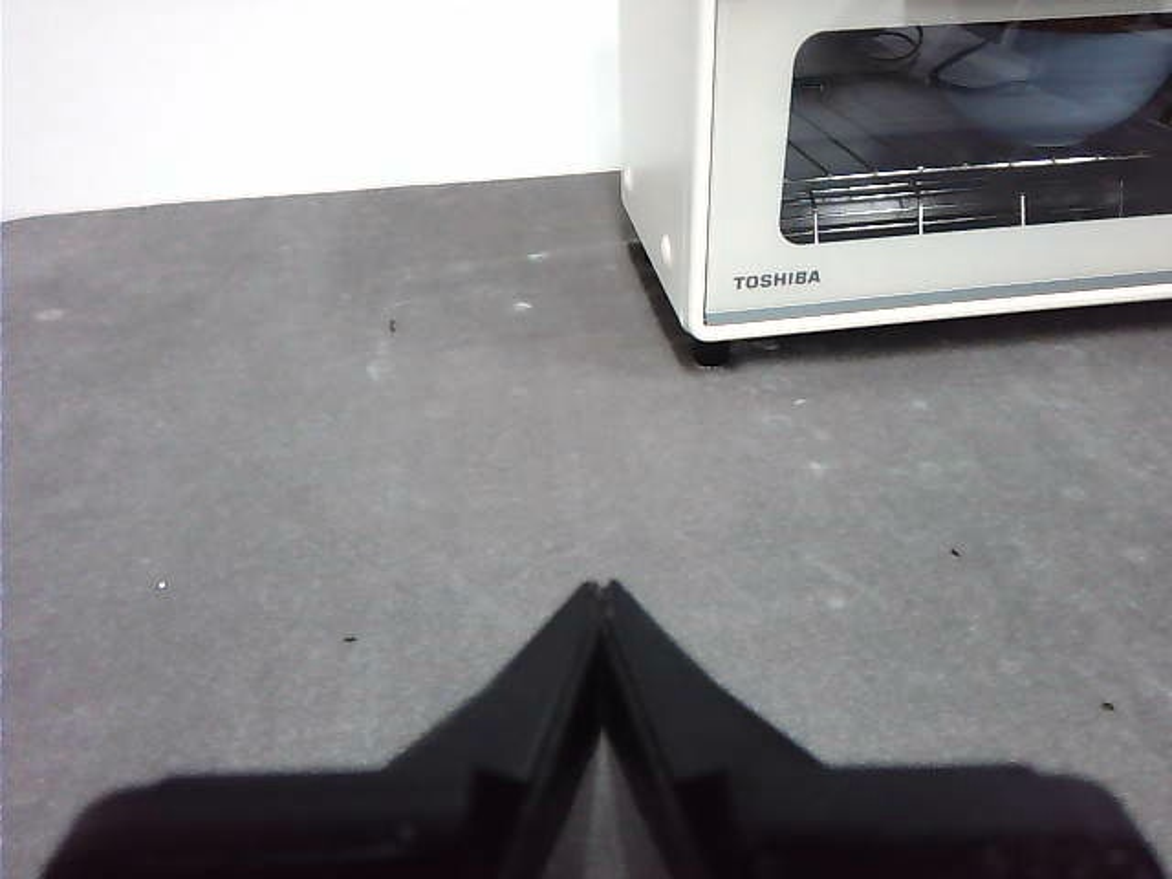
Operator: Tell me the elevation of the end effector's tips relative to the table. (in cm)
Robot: The tips are 11.8 centimetres up.
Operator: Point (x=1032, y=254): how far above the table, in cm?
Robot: It's 5.3 centimetres up.
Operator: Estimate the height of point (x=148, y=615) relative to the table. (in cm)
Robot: It's 0.0 centimetres up.
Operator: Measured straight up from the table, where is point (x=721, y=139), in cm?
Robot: Its height is 11.6 centimetres.
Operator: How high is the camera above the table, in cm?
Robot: It's 21.3 centimetres up.
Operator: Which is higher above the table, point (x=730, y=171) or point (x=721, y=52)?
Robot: It's point (x=721, y=52).
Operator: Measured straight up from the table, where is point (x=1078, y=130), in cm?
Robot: Its height is 10.6 centimetres.
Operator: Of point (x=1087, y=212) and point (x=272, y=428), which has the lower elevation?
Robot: It's point (x=272, y=428).
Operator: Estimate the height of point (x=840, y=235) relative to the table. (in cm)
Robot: It's 7.0 centimetres up.
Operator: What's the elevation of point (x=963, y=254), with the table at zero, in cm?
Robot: Its height is 5.6 centimetres.
